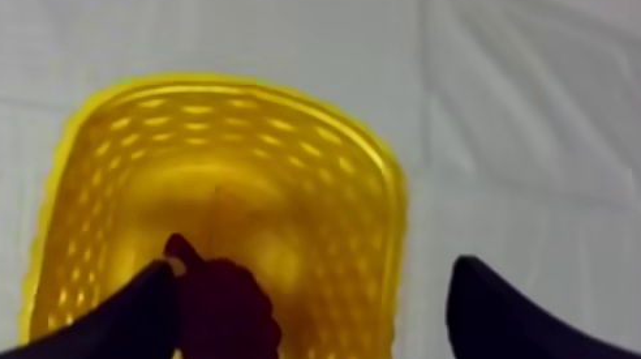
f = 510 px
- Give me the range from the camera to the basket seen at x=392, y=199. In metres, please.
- 0.268 metres.
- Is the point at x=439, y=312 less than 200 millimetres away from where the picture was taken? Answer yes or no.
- No.
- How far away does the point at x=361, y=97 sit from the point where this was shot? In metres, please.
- 0.390 metres.
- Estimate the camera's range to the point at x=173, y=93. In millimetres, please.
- 245 millimetres.
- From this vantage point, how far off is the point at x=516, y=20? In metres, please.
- 0.452 metres.
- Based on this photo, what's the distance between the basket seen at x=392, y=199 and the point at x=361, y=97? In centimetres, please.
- 14.3 centimetres.
